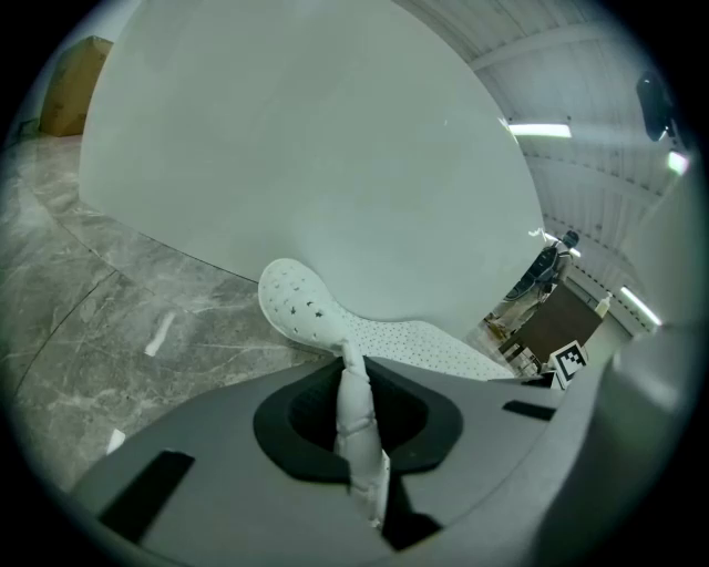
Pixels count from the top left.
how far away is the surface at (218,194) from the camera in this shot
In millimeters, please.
193 mm.
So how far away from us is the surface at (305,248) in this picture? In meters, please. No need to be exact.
0.27 m.
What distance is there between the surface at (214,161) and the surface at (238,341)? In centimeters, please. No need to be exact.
25 cm.
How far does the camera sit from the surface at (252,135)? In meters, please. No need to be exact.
0.16 m.
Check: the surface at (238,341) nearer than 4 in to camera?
No.
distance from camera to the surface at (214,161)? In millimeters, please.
165 mm.
